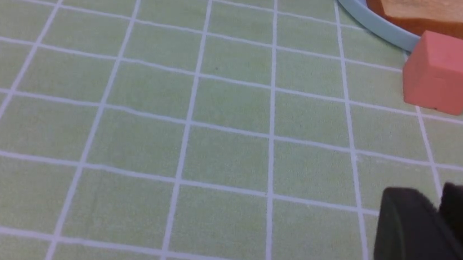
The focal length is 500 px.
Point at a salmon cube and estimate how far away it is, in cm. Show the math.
Pixel: (441, 70)
Edge pixels: (434, 109), (454, 37)
Span in the image = sqrt((454 - 434)^2 + (109 - 37)^2) = 75 px
Real span: about 4.7 cm
Distance = focal length * real span / span in the image = 500 * 4.7 / 75 = 31.3 cm
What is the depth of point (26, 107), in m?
0.266
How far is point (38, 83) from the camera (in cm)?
27.9
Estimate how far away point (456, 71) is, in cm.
30.2
